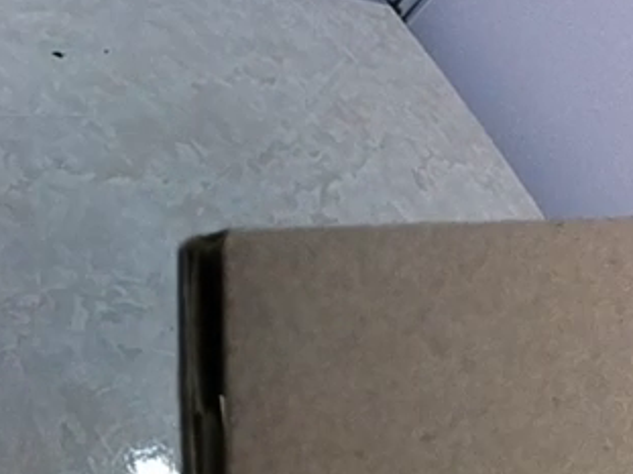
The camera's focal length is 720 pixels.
Q1. What distance is the point at [328, 102] from the camera at (inches)? No need to be exact. Don't use digits.
A1. twenty-two inches

Q2. The point at [104, 456] is how far from the camera (inches)? No need to be exact. Don't use digits.
A2. eleven inches

Q3. How far back from the lens is the point at [574, 27] (inches)? No need to be exact. Don't use digits.
A3. twenty-eight inches

